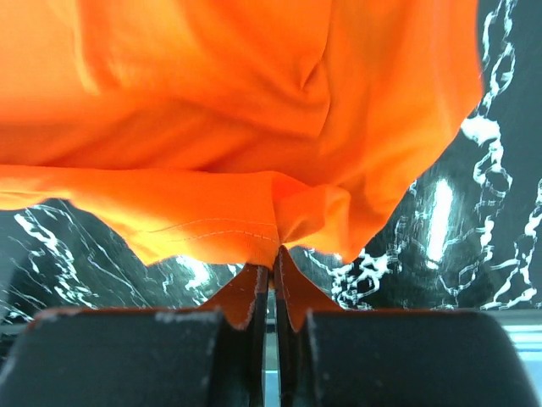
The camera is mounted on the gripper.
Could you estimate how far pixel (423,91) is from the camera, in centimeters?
18.6

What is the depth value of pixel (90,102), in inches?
8.1

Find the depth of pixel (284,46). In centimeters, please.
18.2

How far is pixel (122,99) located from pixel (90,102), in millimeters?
21

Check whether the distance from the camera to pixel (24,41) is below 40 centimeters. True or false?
True.

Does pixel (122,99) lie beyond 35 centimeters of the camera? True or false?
False.

